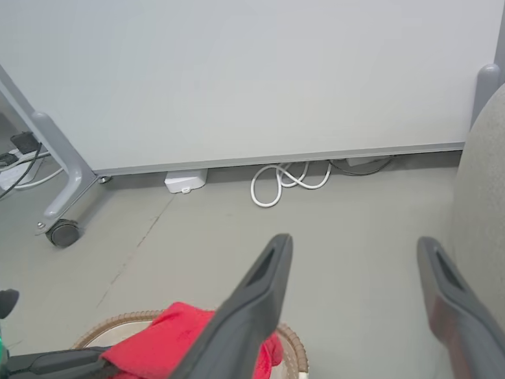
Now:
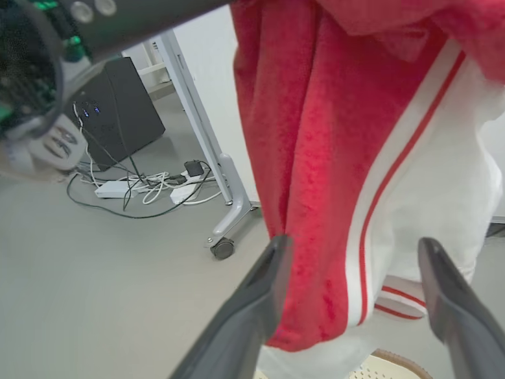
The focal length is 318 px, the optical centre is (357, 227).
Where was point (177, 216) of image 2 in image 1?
[9, 205]
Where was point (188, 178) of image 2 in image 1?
[20, 156]
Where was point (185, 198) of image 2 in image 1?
[17, 181]
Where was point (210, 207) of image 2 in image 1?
[51, 187]
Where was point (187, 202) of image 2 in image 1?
[19, 185]
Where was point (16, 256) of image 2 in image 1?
out of view
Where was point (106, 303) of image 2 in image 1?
out of view
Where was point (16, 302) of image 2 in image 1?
out of view
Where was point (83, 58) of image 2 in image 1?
moved
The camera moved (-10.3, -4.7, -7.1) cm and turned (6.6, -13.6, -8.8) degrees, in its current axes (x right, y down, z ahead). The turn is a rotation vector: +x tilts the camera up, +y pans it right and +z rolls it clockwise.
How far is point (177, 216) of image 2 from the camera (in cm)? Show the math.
Match in image 1: (9, 205)
Lens distortion: too large to triangulate
Depth by eye: about 112.7 cm
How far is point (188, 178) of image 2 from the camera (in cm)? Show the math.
Match in image 1: (20, 156)
Lens distortion: too large to triangulate
Depth by eye: about 133.0 cm
